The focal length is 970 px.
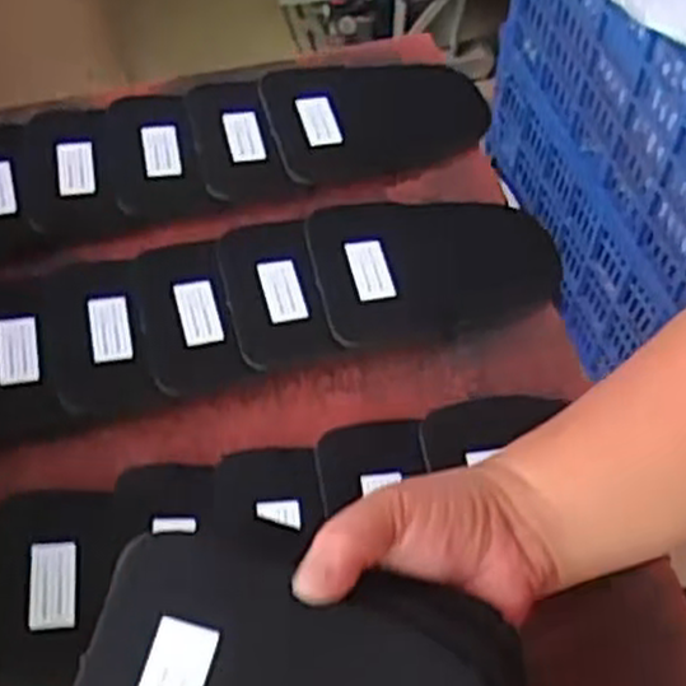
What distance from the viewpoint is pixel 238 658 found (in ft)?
1.079

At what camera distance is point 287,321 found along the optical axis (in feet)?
1.775

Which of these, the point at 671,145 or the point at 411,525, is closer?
the point at 411,525

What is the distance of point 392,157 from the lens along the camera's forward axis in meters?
0.621

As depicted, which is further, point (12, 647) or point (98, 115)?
point (98, 115)

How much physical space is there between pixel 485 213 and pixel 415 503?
0.278 metres

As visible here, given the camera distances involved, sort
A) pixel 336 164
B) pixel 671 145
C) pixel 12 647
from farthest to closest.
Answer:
pixel 671 145 > pixel 336 164 > pixel 12 647

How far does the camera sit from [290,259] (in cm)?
56.3

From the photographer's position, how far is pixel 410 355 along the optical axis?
1.776 feet

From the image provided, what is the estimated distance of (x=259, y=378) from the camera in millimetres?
526

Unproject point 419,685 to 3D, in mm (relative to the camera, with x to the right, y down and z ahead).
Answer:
(26, 117, 328)

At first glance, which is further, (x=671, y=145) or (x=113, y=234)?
(x=671, y=145)

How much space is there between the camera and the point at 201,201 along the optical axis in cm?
59.3

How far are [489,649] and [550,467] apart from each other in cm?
8.0

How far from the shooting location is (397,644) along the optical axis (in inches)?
13.20

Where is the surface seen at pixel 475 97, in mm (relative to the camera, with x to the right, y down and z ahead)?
(84, -156, 628)

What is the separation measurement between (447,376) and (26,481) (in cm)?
23.2

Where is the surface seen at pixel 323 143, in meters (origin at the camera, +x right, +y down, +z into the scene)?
(-0.013, -0.126, 0.618)

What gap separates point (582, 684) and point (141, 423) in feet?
0.846

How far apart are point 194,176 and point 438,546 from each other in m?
0.324

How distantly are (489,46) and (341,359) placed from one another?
1393mm

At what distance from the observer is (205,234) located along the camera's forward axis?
0.588 m

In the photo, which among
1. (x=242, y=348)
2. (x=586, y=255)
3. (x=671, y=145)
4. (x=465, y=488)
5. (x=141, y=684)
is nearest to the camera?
(x=141, y=684)
